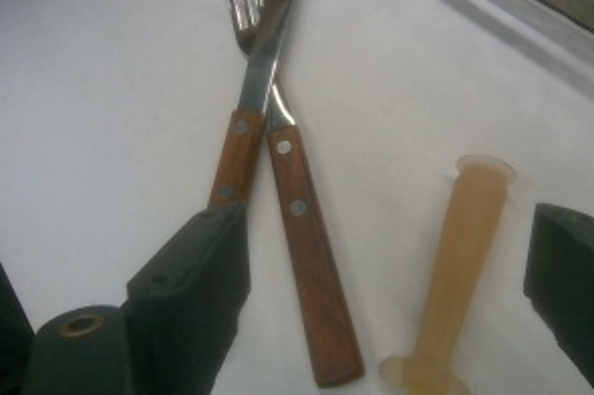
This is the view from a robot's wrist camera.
Input: How much is the width of the tan handle at (x=329, y=327) (mm)? Leave out the unit.
Output: 14
Input: how long is the tan handle at (x=329, y=327)
I need it in mm. Leave out the unit.
Output: 97
Input: So how far away from us is the beige plastic handle at (x=421, y=371) in this picture (mm)? Leave out the unit.
Output: 135
